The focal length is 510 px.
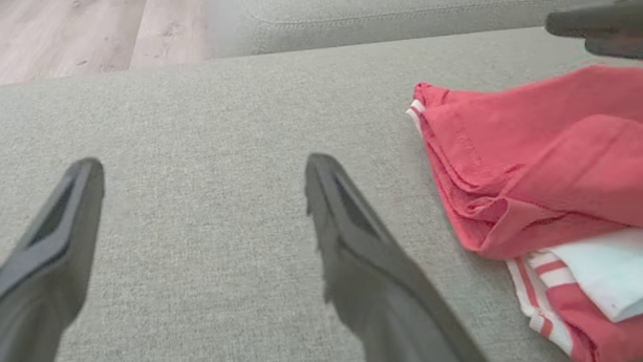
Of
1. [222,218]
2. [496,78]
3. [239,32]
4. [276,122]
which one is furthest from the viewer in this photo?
[239,32]

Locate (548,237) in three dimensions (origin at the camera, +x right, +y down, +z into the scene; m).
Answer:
(0.099, 0.024, 0.261)

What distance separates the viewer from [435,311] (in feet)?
0.245

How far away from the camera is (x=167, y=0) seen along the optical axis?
188.8cm

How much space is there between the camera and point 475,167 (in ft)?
0.959

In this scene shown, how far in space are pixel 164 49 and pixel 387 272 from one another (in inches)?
59.70

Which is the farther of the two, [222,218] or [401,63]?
[401,63]

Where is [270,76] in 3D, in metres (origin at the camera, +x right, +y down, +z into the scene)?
(-0.044, -0.091, 0.443)

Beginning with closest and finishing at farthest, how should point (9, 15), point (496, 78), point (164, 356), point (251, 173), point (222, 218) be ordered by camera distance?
point (164, 356), point (222, 218), point (251, 173), point (496, 78), point (9, 15)

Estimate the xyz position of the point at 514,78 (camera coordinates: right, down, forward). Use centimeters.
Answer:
(14.2, -7.9, 42.0)

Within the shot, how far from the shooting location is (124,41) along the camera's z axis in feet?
4.996

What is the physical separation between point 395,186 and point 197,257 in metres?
0.121

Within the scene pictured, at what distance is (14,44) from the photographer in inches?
59.29

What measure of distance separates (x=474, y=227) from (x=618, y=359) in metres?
0.075

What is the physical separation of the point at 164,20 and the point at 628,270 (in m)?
1.682

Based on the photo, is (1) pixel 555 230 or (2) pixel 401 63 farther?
(2) pixel 401 63

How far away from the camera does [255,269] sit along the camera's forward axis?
260mm

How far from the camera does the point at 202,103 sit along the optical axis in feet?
1.291

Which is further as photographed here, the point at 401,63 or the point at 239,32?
the point at 239,32

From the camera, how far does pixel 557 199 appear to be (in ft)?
0.843

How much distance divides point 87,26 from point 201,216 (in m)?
1.644

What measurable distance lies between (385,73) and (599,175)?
214mm

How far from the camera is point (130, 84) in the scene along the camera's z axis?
0.436m
